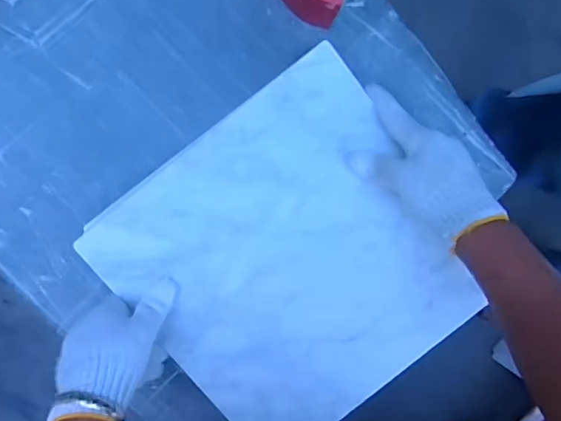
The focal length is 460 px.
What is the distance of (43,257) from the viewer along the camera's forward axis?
0.496 metres

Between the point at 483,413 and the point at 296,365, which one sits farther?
the point at 483,413

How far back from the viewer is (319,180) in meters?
0.451

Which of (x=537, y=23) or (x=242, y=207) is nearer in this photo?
(x=242, y=207)

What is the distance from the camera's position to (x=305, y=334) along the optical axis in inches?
18.32

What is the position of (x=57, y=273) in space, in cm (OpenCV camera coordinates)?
(-23.9, 7.0, 49.7)

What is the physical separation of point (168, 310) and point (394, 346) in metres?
0.232

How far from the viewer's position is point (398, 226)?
454 mm

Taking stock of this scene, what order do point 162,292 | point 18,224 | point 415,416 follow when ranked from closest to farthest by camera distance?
point 162,292
point 18,224
point 415,416

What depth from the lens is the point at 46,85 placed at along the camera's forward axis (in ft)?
1.620

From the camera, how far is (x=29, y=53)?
1.611ft

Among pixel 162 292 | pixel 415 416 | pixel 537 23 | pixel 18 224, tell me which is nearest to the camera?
pixel 162 292

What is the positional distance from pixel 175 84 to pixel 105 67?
72mm

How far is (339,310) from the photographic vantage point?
0.464 meters

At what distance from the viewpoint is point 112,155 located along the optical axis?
1.653 ft

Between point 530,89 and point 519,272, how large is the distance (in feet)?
1.714

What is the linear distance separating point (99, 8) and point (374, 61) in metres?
0.292

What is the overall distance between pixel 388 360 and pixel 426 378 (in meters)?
0.906

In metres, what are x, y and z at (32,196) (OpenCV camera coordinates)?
(-0.258, -0.012, 0.491)

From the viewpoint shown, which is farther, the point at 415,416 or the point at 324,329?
the point at 415,416

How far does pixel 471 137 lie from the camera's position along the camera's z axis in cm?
53.0

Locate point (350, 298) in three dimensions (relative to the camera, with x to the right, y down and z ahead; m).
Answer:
(0.072, 0.091, 0.463)

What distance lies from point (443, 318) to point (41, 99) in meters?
0.473
